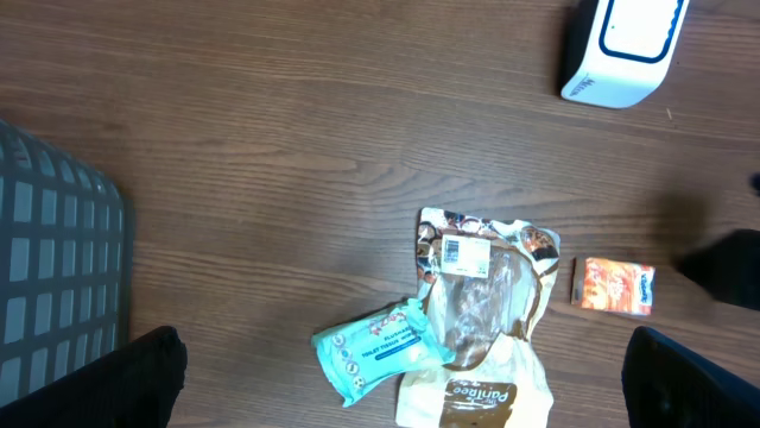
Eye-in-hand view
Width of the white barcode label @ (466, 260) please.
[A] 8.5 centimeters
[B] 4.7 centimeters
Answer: B
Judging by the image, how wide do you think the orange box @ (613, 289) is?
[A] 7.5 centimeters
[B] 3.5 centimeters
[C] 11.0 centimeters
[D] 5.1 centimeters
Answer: D
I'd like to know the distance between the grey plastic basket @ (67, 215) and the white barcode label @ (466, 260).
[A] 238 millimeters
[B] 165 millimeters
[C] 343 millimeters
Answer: C
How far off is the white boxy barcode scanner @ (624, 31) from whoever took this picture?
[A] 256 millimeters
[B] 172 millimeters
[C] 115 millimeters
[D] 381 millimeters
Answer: D
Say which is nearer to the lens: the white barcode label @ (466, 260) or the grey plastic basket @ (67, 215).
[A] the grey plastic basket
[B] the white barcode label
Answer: A
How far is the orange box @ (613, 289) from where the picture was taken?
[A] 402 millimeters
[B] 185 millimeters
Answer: A
